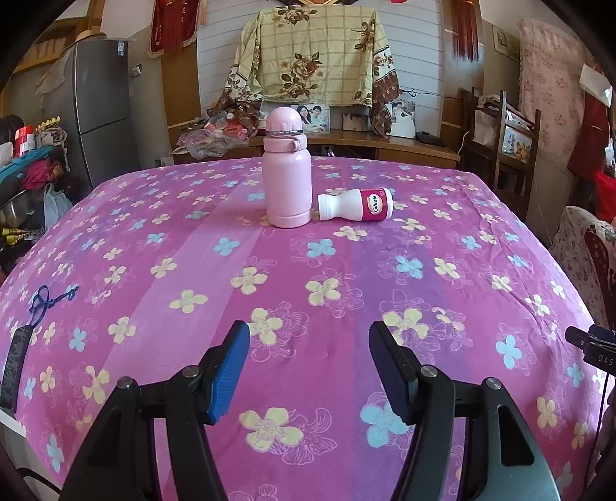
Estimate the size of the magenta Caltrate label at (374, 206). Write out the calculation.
True span ≈ 4.6 cm
Opposite edges: (373, 188), (375, 220)
Span in pixels = sqrt((375 - 373)^2 + (220 - 188)^2) = 32 px
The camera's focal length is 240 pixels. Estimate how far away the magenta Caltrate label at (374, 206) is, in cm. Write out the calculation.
Depth = focal length * true span / span in pixels = 240 * 4.6 / 32 = 34.5 cm
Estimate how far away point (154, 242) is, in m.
0.325
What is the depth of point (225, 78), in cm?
120.3
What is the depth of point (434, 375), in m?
0.068
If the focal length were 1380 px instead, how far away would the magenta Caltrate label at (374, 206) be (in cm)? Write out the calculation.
Depth = focal length * true span / span in pixels = 1380 * 4.6 / 32 = 198.4 cm
